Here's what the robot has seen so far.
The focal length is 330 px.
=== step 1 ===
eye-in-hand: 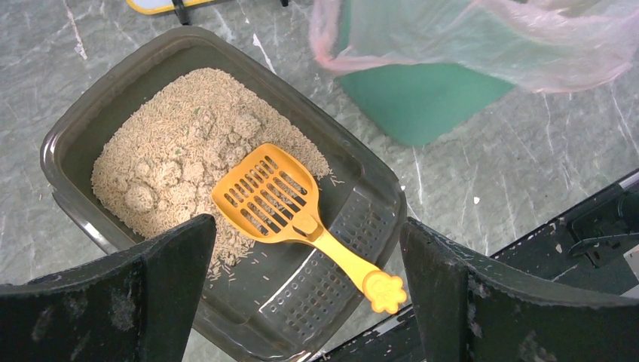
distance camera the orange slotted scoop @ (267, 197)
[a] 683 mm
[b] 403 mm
b
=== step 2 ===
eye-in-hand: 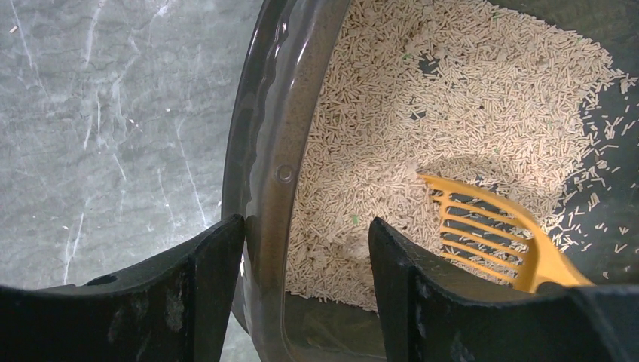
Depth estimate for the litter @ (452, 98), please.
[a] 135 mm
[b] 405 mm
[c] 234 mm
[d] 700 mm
c
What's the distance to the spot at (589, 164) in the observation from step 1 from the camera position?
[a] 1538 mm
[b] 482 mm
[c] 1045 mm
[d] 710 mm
b
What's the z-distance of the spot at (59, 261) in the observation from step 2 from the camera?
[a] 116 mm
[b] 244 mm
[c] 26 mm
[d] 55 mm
b
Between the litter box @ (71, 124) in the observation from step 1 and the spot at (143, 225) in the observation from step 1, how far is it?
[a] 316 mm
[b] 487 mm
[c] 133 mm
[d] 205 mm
c
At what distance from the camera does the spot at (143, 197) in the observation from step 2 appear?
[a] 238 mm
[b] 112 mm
a
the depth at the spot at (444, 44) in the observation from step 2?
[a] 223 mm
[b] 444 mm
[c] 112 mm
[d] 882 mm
a
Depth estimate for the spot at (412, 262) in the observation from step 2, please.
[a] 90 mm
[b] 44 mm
a
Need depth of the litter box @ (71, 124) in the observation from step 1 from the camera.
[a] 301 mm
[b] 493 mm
a
